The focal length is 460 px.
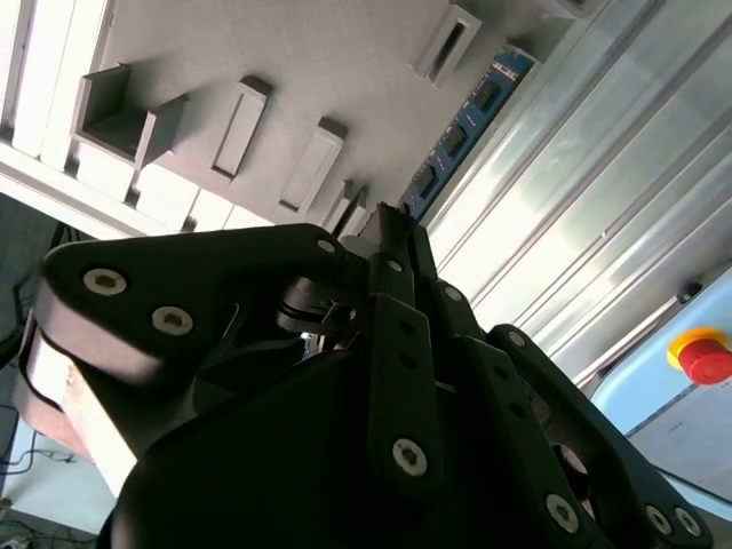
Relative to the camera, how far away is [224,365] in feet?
0.319

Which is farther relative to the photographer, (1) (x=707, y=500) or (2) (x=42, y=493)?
(2) (x=42, y=493)

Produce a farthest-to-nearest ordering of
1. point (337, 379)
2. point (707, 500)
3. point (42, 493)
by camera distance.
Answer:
point (42, 493) > point (707, 500) > point (337, 379)

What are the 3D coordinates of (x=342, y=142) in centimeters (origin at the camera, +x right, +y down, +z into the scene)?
(-1.2, -7.1, 25.1)

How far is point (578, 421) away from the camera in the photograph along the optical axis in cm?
10.4

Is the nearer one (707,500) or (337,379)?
(337,379)

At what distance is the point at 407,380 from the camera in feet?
0.266

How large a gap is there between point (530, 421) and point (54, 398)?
0.088 metres

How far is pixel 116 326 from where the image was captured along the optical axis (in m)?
0.068

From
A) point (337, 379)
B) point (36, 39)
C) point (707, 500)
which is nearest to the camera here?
point (337, 379)

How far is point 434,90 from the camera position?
0.245 m

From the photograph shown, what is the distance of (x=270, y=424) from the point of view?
0.068 meters

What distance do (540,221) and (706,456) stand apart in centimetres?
25.2

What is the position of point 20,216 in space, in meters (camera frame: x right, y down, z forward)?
(-0.940, -0.148, 1.221)

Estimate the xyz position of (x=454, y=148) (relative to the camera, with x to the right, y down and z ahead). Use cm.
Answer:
(3.0, -4.1, 15.2)

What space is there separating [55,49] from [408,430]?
291mm

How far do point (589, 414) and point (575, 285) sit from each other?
23.1 centimetres

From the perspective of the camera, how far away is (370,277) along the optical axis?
116 millimetres

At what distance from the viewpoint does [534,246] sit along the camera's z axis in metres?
0.300

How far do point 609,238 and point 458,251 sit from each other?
3.87 inches

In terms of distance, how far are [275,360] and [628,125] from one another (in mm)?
251

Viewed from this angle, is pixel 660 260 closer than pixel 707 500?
Yes

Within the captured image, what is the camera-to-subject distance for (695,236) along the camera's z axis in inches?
11.47
